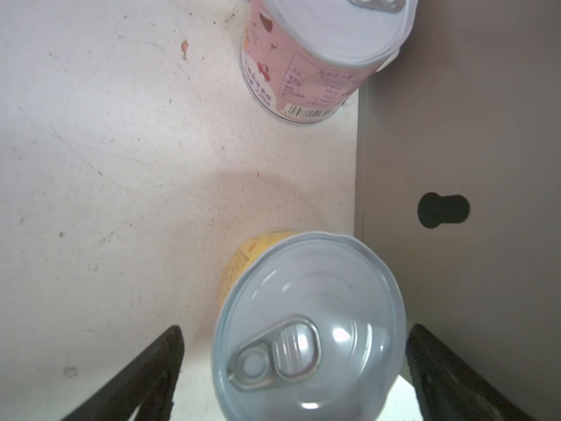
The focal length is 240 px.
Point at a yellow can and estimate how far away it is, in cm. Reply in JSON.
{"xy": [312, 291], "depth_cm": 8.4}
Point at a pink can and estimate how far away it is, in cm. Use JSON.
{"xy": [305, 66], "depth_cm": 10.0}
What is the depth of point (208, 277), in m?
0.133
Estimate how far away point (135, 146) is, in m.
0.126
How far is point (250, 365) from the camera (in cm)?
7.8
